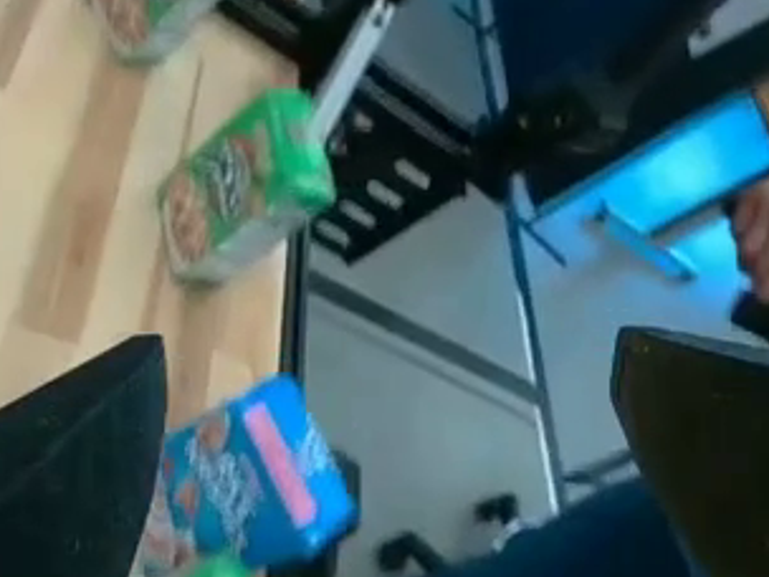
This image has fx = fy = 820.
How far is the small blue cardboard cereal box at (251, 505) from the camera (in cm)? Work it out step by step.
Physical span ≈ 7.2 cm
Endpoints: (207, 417), (280, 562)
Apparent span = sqrt((280 - 207)^2 + (562 - 417)^2) = 162 px
Distance = focal length * physical span / apparent span = 820 * 7.2 / 162 = 36.4 cm
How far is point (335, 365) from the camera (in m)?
1.971
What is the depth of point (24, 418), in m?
0.081
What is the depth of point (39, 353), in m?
0.466
